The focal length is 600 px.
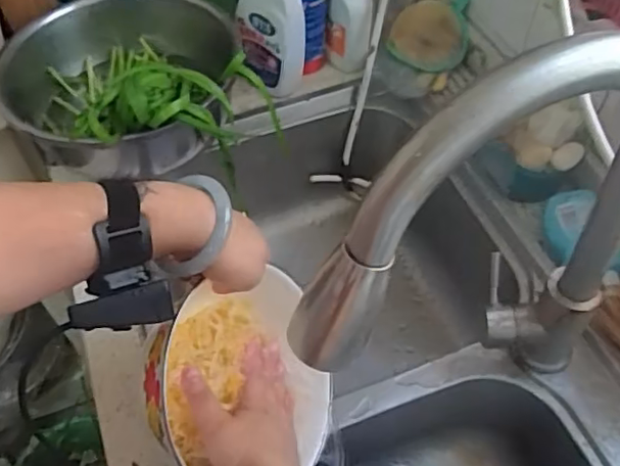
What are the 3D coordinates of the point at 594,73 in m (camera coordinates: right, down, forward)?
(0.131, -0.073, 0.289)

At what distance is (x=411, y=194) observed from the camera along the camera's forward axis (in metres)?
0.30

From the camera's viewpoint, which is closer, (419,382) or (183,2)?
(419,382)

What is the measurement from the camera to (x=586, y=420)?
560 mm

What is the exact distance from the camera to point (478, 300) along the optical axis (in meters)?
0.84

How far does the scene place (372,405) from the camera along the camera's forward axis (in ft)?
1.91

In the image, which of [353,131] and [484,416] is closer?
[484,416]

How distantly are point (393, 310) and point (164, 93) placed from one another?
438 mm

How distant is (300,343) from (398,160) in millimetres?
146

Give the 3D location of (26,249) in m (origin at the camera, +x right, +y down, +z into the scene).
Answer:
(-0.169, 0.010, 0.351)

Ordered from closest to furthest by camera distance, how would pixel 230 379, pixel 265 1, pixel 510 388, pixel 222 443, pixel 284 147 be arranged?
pixel 222 443, pixel 230 379, pixel 510 388, pixel 265 1, pixel 284 147

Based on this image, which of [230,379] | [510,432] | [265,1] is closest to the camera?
[230,379]

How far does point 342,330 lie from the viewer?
36.9cm

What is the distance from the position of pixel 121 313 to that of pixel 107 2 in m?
0.54

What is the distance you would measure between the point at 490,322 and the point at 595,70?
30.8 centimetres

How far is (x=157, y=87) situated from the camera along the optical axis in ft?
2.02

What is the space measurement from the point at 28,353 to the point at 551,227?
0.89 meters

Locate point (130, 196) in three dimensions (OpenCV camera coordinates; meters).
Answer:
(-0.123, -0.024, 0.408)

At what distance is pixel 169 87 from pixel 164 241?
265mm

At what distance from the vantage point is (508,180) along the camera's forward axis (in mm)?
720

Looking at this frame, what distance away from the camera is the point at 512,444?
0.67m

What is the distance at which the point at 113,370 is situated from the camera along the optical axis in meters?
0.58

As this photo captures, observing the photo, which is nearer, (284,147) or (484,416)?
(484,416)
